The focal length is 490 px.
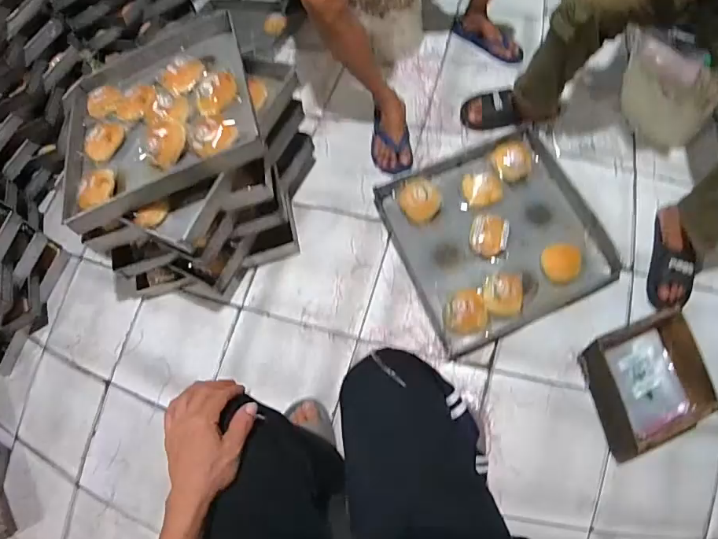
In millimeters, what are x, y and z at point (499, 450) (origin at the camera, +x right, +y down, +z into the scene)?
(287, 372, 914)

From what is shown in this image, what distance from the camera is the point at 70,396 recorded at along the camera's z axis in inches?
44.41

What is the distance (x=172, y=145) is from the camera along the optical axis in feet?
2.899

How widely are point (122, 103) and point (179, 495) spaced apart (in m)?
0.897

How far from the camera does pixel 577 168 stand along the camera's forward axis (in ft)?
3.786

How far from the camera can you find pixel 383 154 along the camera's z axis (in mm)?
1225

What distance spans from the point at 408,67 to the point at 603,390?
3.452ft

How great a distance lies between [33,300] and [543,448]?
138.4cm

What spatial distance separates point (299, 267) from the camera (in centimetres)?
116.7

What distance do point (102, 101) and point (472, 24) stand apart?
1.055 m

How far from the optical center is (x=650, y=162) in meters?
1.142

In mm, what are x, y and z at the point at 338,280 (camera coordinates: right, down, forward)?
(-47, 25, 1135)

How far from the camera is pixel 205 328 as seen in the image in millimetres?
1153

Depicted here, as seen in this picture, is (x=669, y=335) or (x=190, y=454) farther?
(x=669, y=335)

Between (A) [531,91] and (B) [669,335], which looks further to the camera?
(A) [531,91]

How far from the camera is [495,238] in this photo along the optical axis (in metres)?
1.059

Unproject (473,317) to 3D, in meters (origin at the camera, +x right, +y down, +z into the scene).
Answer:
(0.248, 0.104, 1.023)

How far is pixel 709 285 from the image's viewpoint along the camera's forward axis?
95.7 cm

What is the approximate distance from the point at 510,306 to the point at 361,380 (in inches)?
20.54

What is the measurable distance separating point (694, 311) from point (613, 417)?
0.882 ft

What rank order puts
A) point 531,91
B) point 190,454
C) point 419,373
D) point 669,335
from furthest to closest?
point 531,91, point 669,335, point 419,373, point 190,454

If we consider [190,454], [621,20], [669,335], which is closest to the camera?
[190,454]

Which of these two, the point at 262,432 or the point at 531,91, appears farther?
the point at 531,91
